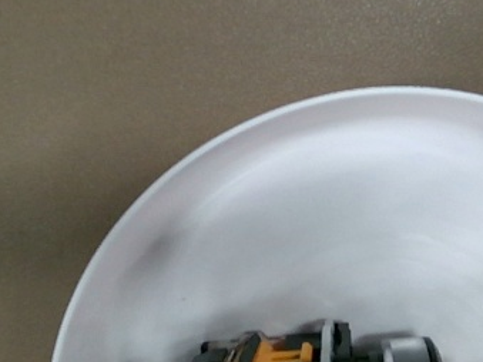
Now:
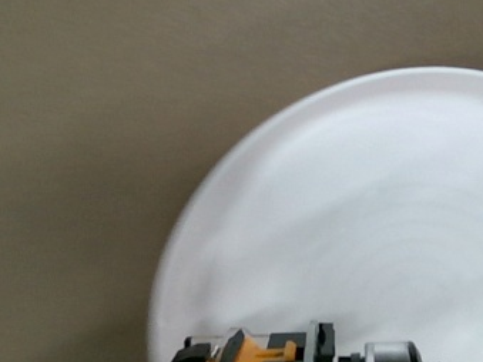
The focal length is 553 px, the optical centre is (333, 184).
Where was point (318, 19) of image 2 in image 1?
[314, 16]
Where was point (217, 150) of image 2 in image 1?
[171, 159]
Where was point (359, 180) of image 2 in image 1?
[340, 219]
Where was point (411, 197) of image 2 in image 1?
[401, 249]
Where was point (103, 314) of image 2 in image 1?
[6, 339]
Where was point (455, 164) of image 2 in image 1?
[462, 216]
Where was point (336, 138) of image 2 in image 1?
[317, 164]
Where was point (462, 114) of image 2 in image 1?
[478, 155]
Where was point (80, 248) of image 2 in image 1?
out of view
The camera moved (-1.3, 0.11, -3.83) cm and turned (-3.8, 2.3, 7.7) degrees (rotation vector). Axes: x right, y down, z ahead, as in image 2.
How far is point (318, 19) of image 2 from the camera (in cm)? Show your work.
Match in image 1: (314, 16)
Lens distortion: small
With the camera's turn undone = (314, 16) rotated by (3.8, -2.3, -7.7) degrees = (266, -20)
Disparity in x = 266 - 318 = -52 px
Pixels from centre = 266 - 333 = -67 px
Depth = (focal length * move right - pixels from centre * move ahead) / disparity = (553 * (-1.3) - (-67) * (-3.83)) / (-52) = (-718.9 - 256.61) / (-52) = -975.51 / (-52) = 18.8 cm
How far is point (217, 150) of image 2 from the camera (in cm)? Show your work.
Match in image 1: (171, 159)
Lens distortion: small
With the camera's turn undone = (171, 159) rotated by (3.8, -2.3, -7.7) degrees = (142, 146)
Disparity in x = 142 - 217 = -75 px
Pixels from centre = 142 - 333 = -191 px
Depth = (focal length * move right - pixels from centre * move ahead) / disparity = (553 * (-1.3) - (-191) * (-3.83)) / (-75) = (-718.9 - 731.53) / (-75) = -1450.43 / (-75) = 19.3 cm
